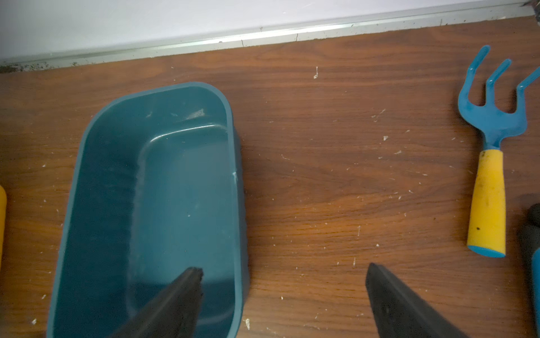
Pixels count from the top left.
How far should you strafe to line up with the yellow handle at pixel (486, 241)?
190 millimetres to the right.

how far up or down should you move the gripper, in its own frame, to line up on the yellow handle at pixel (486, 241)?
46 millimetres down.

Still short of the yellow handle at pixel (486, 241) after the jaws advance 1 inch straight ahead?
yes

